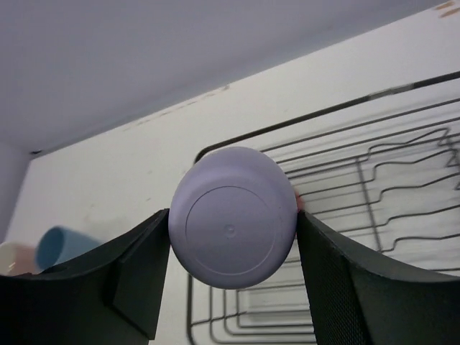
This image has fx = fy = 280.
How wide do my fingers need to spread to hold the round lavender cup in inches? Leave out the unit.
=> 2.1
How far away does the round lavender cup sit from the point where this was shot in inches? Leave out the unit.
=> 4.5
